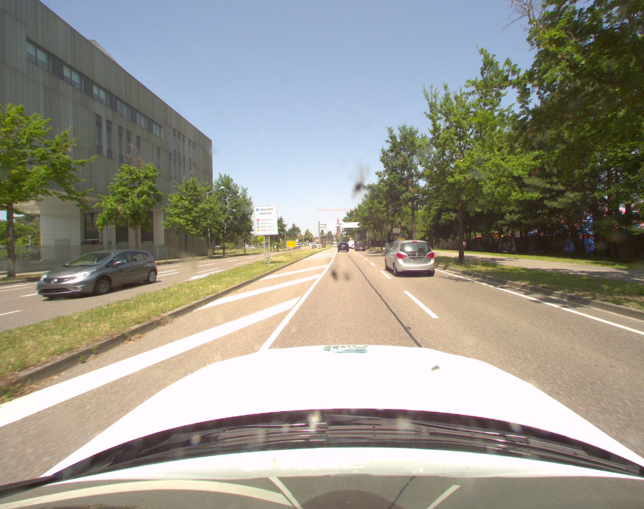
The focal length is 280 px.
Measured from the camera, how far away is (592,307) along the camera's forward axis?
556 centimetres

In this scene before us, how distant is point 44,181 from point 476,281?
2391 cm

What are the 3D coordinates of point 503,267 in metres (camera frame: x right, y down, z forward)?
(8.61, 0.62, 12.50)

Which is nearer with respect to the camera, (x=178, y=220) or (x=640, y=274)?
(x=640, y=274)

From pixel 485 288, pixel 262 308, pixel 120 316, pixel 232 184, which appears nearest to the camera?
pixel 120 316

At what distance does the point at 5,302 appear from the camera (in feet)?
31.7

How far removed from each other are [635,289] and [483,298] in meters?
3.27

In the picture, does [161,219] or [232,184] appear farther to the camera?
[232,184]

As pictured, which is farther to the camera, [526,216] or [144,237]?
[144,237]

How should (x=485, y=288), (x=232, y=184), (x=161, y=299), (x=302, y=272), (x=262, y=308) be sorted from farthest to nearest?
(x=232, y=184)
(x=302, y=272)
(x=485, y=288)
(x=161, y=299)
(x=262, y=308)

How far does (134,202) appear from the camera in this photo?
83.8 ft

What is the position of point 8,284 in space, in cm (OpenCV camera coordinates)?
(-1646, 151, 1602)

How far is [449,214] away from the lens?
3349 centimetres

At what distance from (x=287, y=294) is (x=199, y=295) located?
2307mm

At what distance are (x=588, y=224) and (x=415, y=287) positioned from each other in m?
21.3

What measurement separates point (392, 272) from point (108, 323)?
35.0ft

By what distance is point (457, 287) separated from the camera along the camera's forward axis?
854cm

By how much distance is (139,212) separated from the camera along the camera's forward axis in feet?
86.6

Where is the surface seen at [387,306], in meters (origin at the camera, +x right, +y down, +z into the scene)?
(1.54, 1.19, 6.40)

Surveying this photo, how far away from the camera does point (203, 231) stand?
144ft

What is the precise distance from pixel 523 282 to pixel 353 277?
603 cm

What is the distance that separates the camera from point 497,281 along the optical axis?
31.2 ft

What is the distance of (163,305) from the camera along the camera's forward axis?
6352 millimetres
